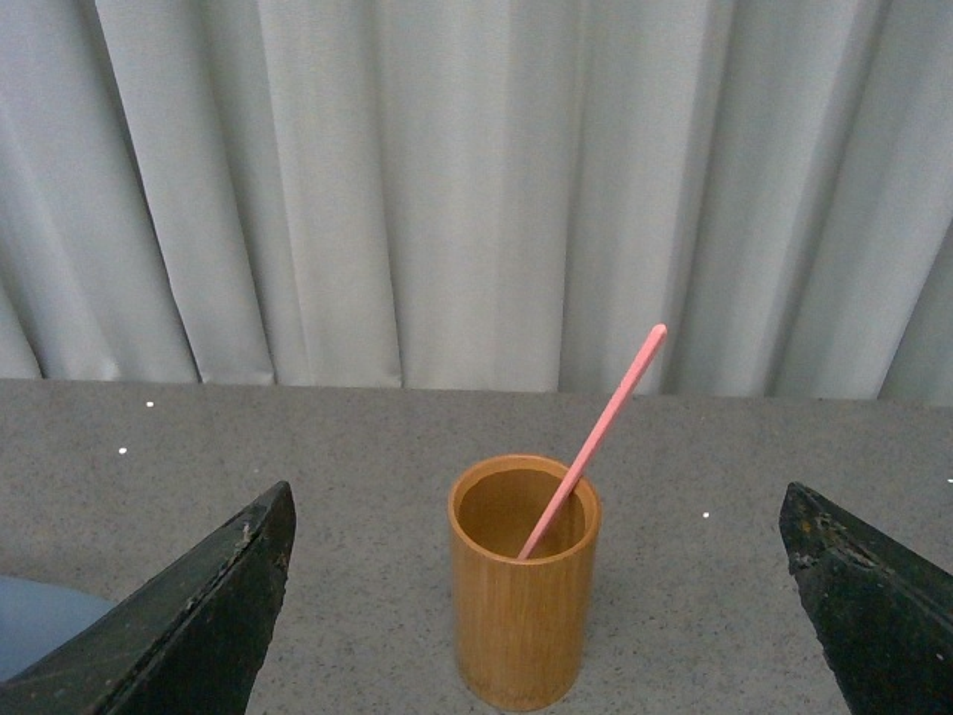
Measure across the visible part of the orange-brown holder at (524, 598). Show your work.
Real size ≈ 7.2 cm
Edge pixels: (453, 582), (590, 582)
Size in the image = 590 - 453 = 137 px
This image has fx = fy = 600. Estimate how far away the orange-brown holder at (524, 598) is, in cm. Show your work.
Depth = focal length · real size / size in the image = 600 · 7.2 / 137 = 31.5 cm
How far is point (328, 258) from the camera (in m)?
0.561
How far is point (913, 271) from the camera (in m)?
0.571
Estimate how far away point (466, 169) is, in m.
0.532
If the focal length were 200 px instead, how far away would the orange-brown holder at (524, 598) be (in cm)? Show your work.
Depth = focal length · real size / size in the image = 200 · 7.2 / 137 = 10.5 cm
